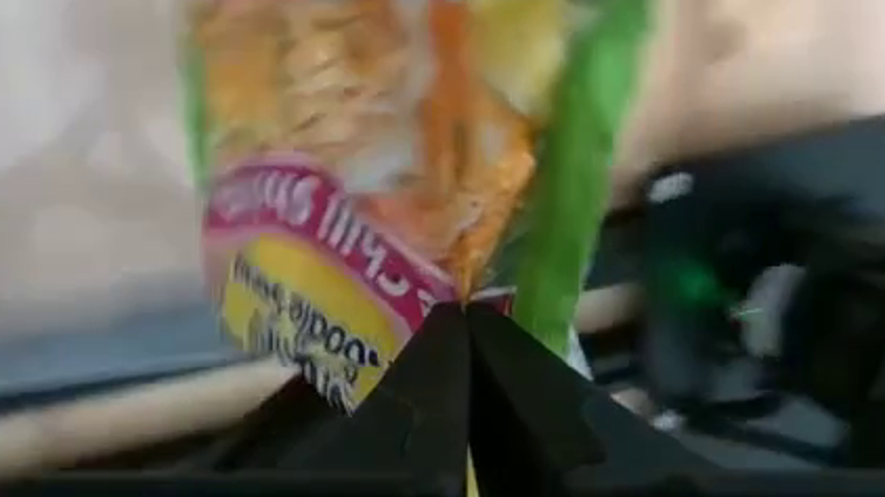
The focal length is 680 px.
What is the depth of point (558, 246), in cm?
11.4
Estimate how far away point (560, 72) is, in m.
0.11
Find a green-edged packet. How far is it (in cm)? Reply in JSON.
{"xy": [405, 168], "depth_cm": 11.7}
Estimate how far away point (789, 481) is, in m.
0.04
